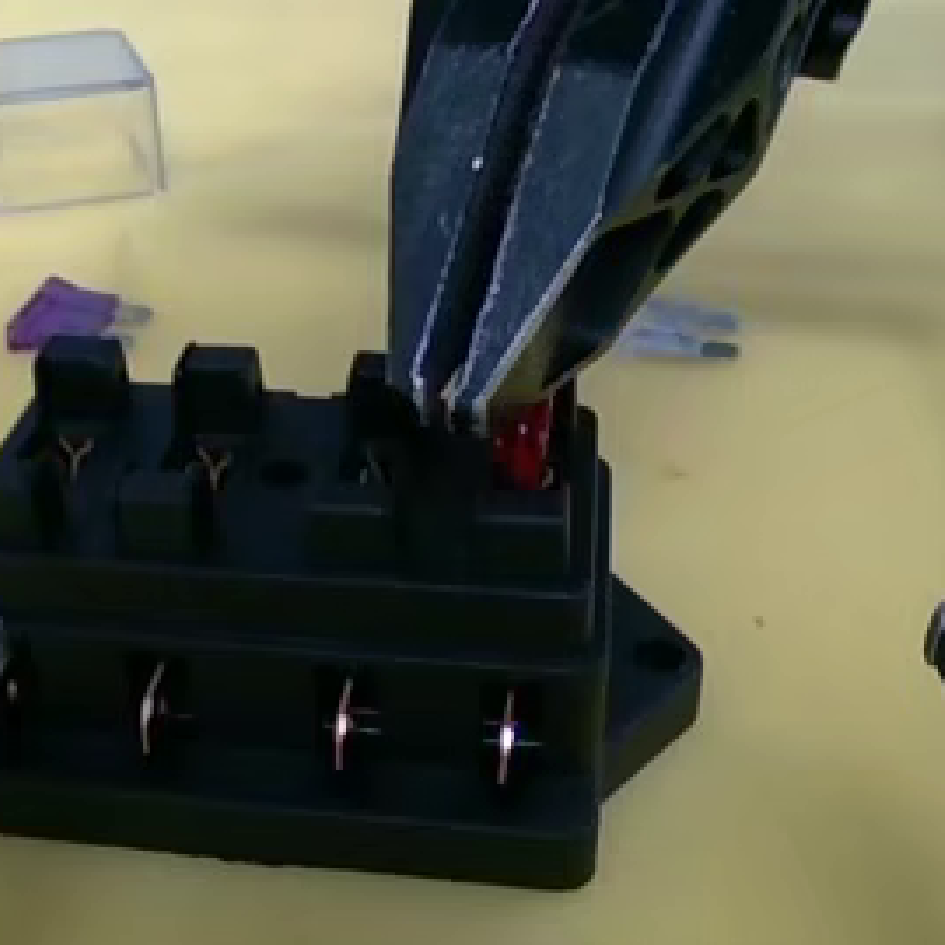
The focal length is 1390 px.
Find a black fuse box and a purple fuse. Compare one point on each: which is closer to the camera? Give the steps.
Black fuse box: pixel (313, 649), depth: about 12.5 cm
Purple fuse: pixel (64, 309), depth: about 22.1 cm
Compare the depths: 12.5 < 22.1
Closer to the camera: black fuse box
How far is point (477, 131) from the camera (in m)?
0.112
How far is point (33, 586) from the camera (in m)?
0.130
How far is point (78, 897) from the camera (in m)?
0.130
